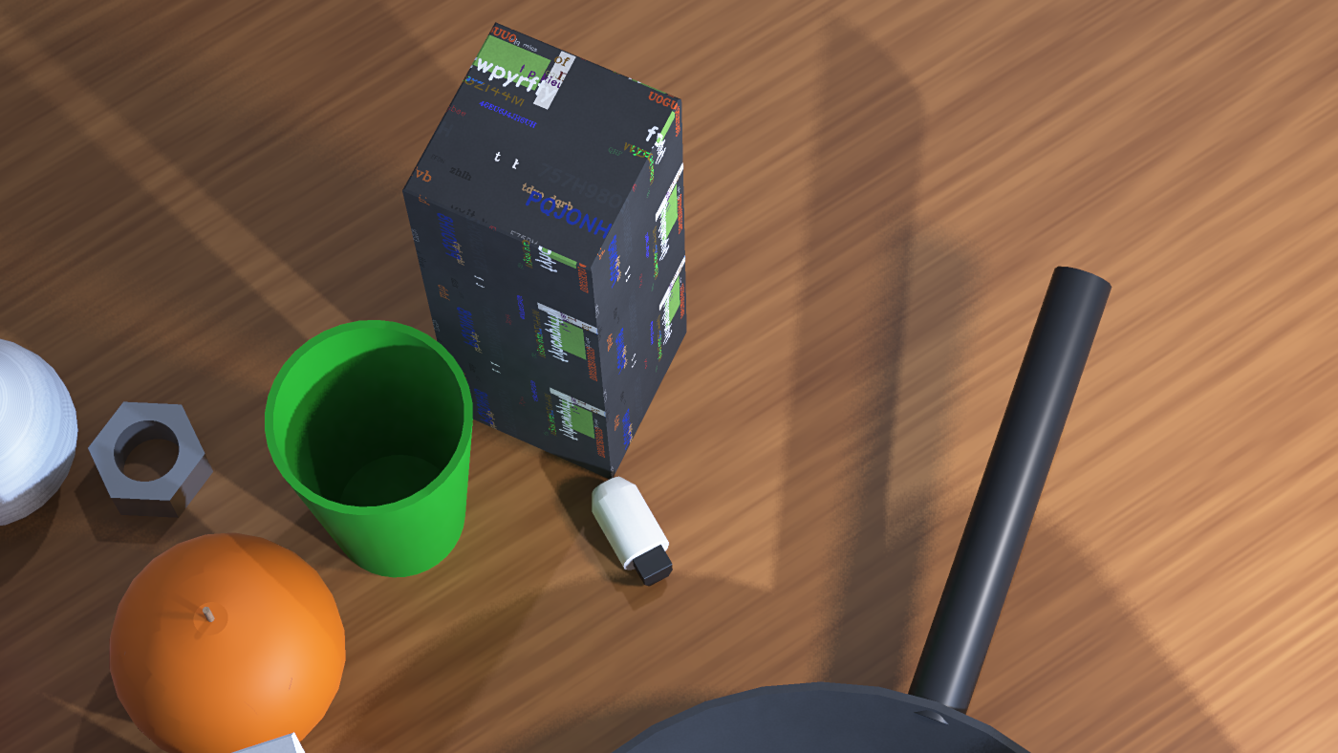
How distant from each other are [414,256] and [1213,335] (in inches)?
12.34

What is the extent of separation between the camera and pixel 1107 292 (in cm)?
107.8

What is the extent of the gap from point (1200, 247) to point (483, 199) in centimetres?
34.1

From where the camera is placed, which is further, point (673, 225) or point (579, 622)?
point (579, 622)

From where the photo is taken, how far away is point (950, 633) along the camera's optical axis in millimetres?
1052

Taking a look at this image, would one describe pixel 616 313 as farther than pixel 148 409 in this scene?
No

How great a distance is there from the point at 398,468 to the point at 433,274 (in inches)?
5.40

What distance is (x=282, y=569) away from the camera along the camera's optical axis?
1.046 m

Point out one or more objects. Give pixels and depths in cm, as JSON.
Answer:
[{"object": "cup", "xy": [376, 441], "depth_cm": 111.5}, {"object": "plug", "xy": [632, 529], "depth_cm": 110.1}]

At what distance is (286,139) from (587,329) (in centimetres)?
24.3

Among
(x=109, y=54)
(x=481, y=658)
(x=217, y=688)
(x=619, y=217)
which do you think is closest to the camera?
(x=619, y=217)

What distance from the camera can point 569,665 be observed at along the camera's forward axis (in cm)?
110.0

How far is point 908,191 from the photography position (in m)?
1.170

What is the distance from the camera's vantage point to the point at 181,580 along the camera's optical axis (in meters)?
1.037

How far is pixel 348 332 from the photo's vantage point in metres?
1.038

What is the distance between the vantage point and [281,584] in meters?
1.040

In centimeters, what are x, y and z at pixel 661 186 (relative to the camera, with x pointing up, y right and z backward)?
(6.4, -0.2, -99.0)

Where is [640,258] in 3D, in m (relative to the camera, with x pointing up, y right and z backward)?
(0.040, -0.010, -1.005)
